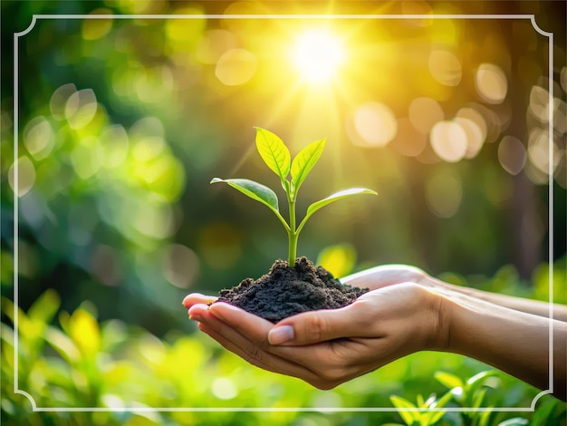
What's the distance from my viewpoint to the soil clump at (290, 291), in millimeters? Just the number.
537
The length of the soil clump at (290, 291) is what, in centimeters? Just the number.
10.0
